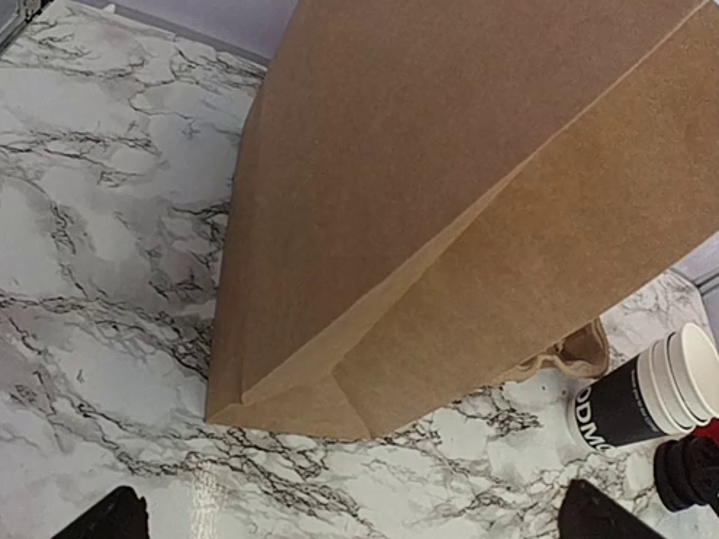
what depth is the brown paper bag @ x=484, y=164 at Maybe 122 mm.
Work out whether the point at x=420, y=109 or the point at x=525, y=516 is the more distant one. The point at x=525, y=516 lies farther out.
Say which is more distant from the camera: the point at x=626, y=259 or the point at x=645, y=295. The point at x=645, y=295 is further away.
Determine whether the point at x=590, y=260 or the point at x=358, y=89 is closer to the camera. The closer one is the point at x=590, y=260.
From the camera, how far is the point at x=381, y=288? It's 163 mm away.
What distance separates the brown paper bag @ x=484, y=164 from the point at x=525, y=516? My estimate is 345 mm.
